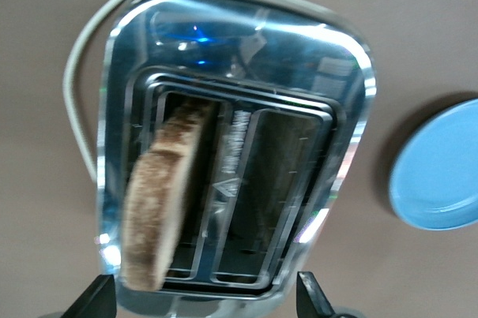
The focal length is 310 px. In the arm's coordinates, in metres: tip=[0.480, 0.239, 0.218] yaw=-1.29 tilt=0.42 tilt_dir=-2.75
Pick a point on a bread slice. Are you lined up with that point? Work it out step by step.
Bread slice: pixel (159, 198)
Where the gripper would land: (208, 221)
Offset right in the picture ≈ -0.021 m
Offset up in the picture ≈ 0.050 m
Picture right, in the arm's axes = (cos(yaw), sin(yaw)) = (cos(-1.29), sin(-1.29)) = (0.277, -0.961)
Picture up, in the arm's axes = (-sin(yaw), cos(yaw)) = (0.961, 0.277)
Move = offset right · picture right + offset up · picture up = -0.021 · (0.277, -0.961) + 0.050 · (0.961, 0.277) = (0.042, 0.034) m
New position = tip + move = (0.480, 0.239) + (0.042, 0.034) = (0.522, 0.273) m
Length of the move = √(0.042² + 0.034²) = 0.054 m
Lined up (within 0.02 m)? 0.054 ≥ 0.02, so no
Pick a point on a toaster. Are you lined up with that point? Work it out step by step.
Toaster: pixel (284, 69)
Where the gripper would land: (208, 221)
Offset right in the picture ≈ 0.044 m
Offset up in the picture ≈ 0.100 m
Picture right, in the arm's axes = (cos(yaw), sin(yaw)) = (cos(-1.29), sin(-1.29)) = (0.277, -0.961)
Picture up, in the arm's axes = (-sin(yaw), cos(yaw)) = (0.961, 0.277)
Move = offset right · picture right + offset up · picture up = 0.044 · (0.277, -0.961) + 0.100 · (0.961, 0.277) = (0.108, -0.015) m
New position = tip + move = (0.480, 0.239) + (0.108, -0.015) = (0.588, 0.224) m
Length of the move = √(0.108² + (-0.015)²) = 0.109 m
Lined up (within 0.02 m)? 0.109 ≥ 0.02, so no
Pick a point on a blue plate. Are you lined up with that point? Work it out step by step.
Blue plate: pixel (433, 188)
Where the gripper would land: (208, 221)
Offset right in the picture ≈ 0.309 m
Offset up in the picture ≈ -0.108 m (as if seen from straight overhead; perspective puts the point's pixel above the landing spot)
Picture right, in the arm's axes = (cos(yaw), sin(yaw)) = (cos(-1.29), sin(-1.29)) = (0.277, -0.961)
Picture up, in the arm's axes = (-sin(yaw), cos(yaw)) = (0.961, 0.277)
Move = offset right · picture right + offset up · picture up = 0.309 · (0.277, -0.961) + (-0.108) · (0.961, 0.277) = (-0.018, -0.327) m
New position = tip + move = (0.480, 0.239) + (-0.018, -0.327) = (0.462, -0.088) m
Length of the move = √((-0.018)² + (-0.327)²) = 0.327 m
Lined up (within 0.02 m)? 0.327 ≥ 0.02, so no
